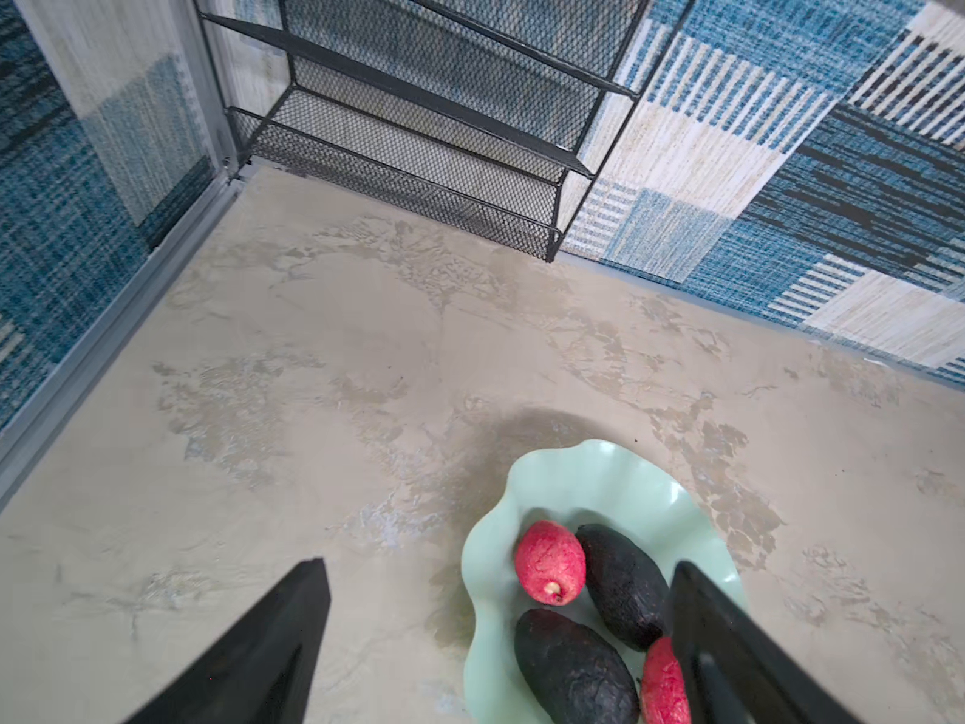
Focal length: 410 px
Does the fruit bowl at column 585, row 484 lie on the left-hand or right-hand side of the gripper? Use a full sentence.
=> The lateral correction needed for the fruit bowl at column 585, row 484 is to the right.
How much further along its pointing direction must the tool tip go to reach the level of the avocado at column 572, row 666? Answer in inches. Use a full sentence.
=> Counting only the direction the gripper points, the avocado at column 572, row 666 is ahead of the jaw tips by 3.5 inches.
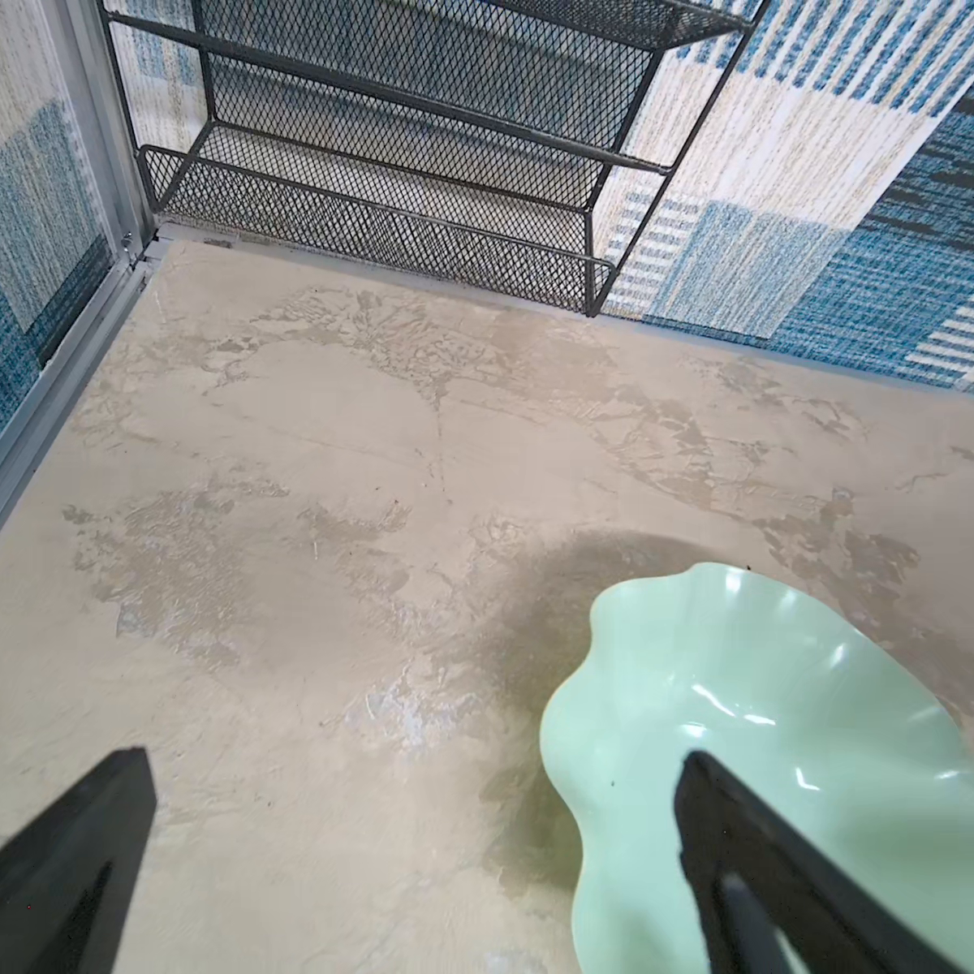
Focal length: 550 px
Does the fruit bowl at column 729, row 667 lie on the left-hand or right-hand side of the gripper? Use a full sentence.
=> The lateral correction needed for the fruit bowl at column 729, row 667 is to the right.
How much further along its pointing direction must the tool tip go to reach the level of the fruit bowl at column 729, row 667? Answer in inches. Use a full sentence.
=> Counting only the direction the gripper points, the fruit bowl at column 729, row 667 is ahead of the jaw tips by 6.8 inches.
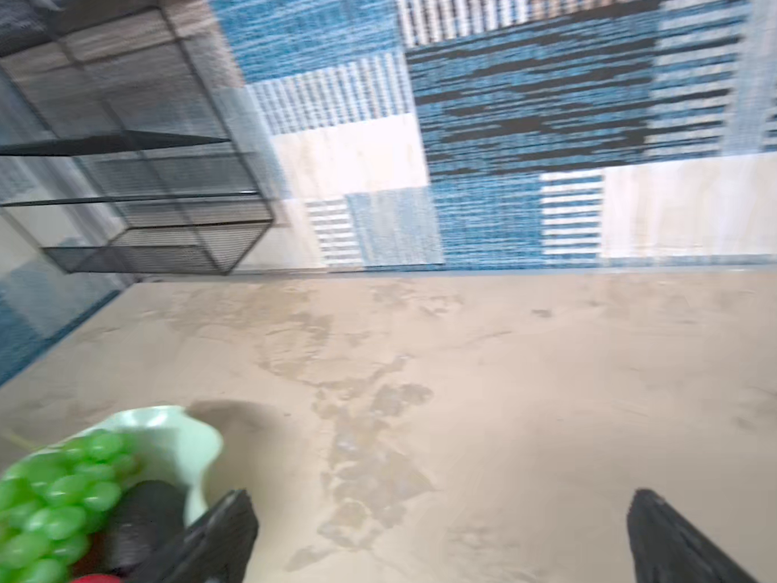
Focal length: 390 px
Does the avocado at column 146, row 517 lie on the left-hand or right-hand side of the gripper? Use a full sentence.
=> The lateral correction needed for the avocado at column 146, row 517 is to the left.
How much further along its pointing direction must the tool tip go to reach the level of the fruit bowl at column 180, row 446? Answer in inches. Use a full sentence.
=> Counting only the direction the gripper points, the fruit bowl at column 180, row 446 is ahead of the jaw tips by 7.2 inches.
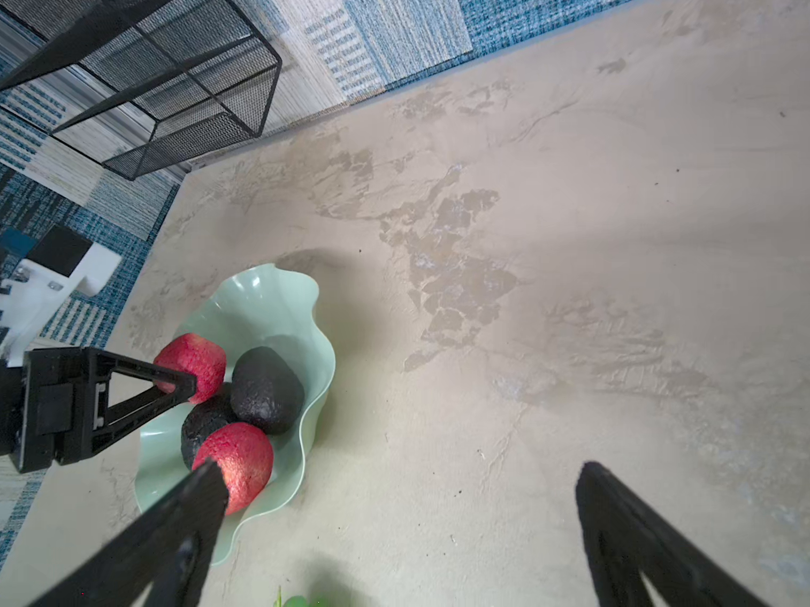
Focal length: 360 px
Does the fruit bowl at column 258, row 311 lie on the left-hand or right-hand side of the gripper? Use a full sentence.
=> The lateral correction needed for the fruit bowl at column 258, row 311 is to the left.
How much further along its pointing direction must the tool tip go to reach the level of the fruit bowl at column 258, row 311? Answer in inches. Use a full sentence.
=> Counting only the direction the gripper points, the fruit bowl at column 258, row 311 is ahead of the jaw tips by 10.5 inches.
